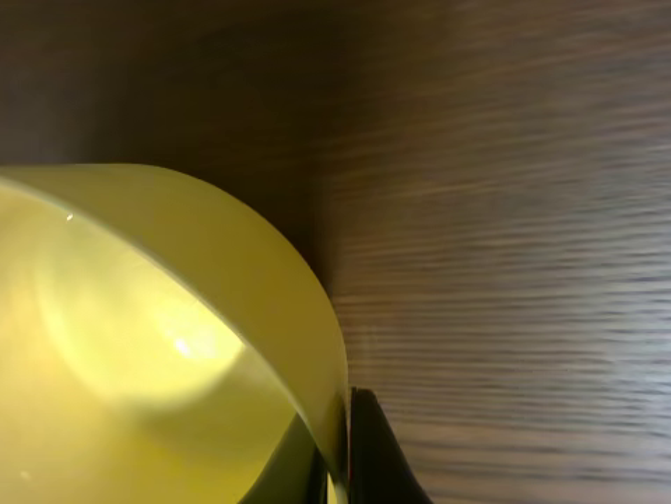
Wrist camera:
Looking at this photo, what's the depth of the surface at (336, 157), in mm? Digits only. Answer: 102
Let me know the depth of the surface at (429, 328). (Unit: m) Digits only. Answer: 0.114
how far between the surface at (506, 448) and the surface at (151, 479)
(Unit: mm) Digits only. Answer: 109
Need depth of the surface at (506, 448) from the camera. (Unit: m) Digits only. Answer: 0.123
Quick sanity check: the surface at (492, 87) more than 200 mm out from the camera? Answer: No.
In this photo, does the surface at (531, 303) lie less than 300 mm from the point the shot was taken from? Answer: Yes.
